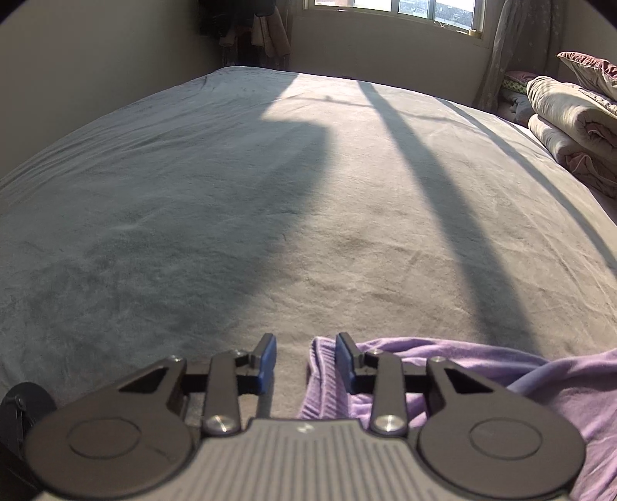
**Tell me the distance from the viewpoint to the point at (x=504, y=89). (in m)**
1.317 metres.

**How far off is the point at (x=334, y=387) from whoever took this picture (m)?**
0.147 metres.

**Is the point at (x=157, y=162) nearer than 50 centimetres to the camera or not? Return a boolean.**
True

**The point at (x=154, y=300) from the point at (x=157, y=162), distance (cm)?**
27.2 centimetres.

